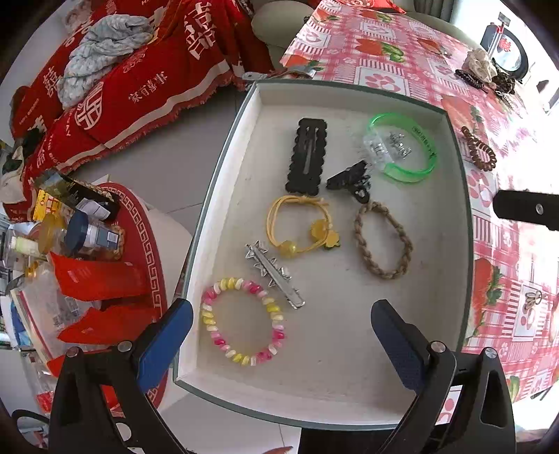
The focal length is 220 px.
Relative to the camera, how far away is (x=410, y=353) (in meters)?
0.063

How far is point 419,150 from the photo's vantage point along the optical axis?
0.556 feet

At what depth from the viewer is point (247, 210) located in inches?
7.11

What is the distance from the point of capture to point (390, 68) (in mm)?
210

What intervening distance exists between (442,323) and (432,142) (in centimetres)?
17.2

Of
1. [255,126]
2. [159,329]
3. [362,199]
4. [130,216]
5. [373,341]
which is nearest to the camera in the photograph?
[159,329]

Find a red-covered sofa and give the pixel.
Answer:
[140, 70]

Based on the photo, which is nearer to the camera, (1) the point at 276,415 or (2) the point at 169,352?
(2) the point at 169,352

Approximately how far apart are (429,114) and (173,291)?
527mm

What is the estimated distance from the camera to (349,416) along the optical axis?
115 millimetres

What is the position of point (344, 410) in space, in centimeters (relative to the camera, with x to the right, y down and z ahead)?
(4.9, 13.3, 12.3)

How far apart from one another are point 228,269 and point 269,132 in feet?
0.452

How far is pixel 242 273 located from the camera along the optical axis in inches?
6.58

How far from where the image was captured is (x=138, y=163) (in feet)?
3.044

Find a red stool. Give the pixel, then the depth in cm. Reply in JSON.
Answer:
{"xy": [140, 224], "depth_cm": 44.0}

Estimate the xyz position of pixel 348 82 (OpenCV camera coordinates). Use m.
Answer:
(0.085, -0.198, 0.211)

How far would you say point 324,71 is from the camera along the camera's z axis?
0.222 m

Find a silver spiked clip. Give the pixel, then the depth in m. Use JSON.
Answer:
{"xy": [273, 276], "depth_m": 0.159}

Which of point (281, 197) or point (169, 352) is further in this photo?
point (281, 197)

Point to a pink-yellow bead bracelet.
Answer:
(241,318)

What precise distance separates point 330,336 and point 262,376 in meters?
0.063

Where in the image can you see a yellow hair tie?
(297, 224)

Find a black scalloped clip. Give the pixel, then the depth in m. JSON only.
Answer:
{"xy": [307, 154], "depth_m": 0.178}
